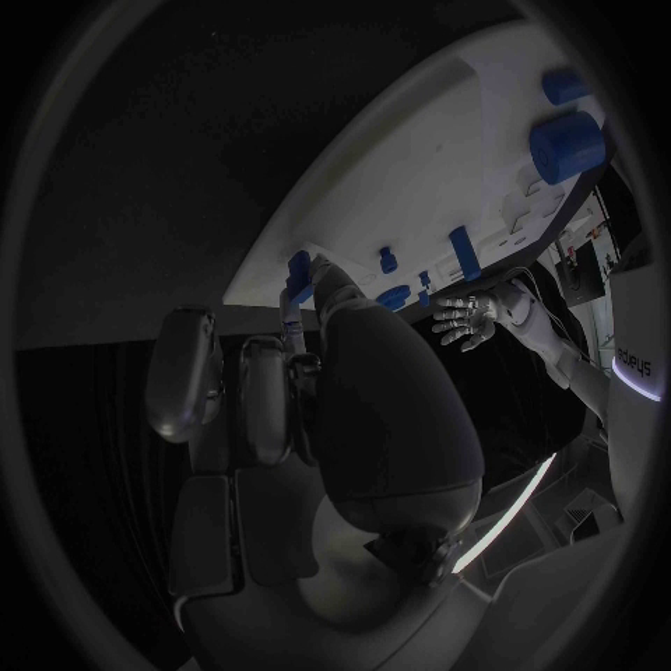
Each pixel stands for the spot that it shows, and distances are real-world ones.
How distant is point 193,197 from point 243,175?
0.03 metres

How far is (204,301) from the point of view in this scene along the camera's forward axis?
16.1 centimetres

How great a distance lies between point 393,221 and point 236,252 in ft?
0.37

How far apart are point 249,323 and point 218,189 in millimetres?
190

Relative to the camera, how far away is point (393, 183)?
0.270 feet

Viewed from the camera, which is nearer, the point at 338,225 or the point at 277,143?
the point at 277,143

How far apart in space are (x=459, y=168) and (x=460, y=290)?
0.49m

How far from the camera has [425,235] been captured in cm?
13.5

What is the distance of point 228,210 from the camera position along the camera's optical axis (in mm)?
90

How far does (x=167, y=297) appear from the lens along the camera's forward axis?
12.9 centimetres

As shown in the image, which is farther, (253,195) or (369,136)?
(253,195)

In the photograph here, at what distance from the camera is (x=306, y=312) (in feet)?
0.92

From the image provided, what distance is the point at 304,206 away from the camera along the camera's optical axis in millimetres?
90

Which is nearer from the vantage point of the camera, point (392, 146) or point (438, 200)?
point (392, 146)

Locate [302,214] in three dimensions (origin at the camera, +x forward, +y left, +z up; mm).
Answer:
(90, 15, 50)

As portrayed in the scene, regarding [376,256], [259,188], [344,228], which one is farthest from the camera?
[376,256]

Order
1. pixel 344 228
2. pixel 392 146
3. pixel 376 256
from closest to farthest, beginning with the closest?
pixel 392 146, pixel 344 228, pixel 376 256

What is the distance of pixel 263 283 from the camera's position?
163 mm

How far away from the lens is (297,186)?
0.295 ft

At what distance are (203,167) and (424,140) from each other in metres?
0.10

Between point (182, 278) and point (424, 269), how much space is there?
0.28 m

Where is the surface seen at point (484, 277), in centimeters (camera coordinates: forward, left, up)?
(40.5, -42.0, 12.5)

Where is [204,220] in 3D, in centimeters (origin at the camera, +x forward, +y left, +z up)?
(8.8, 7.5, 5.4)
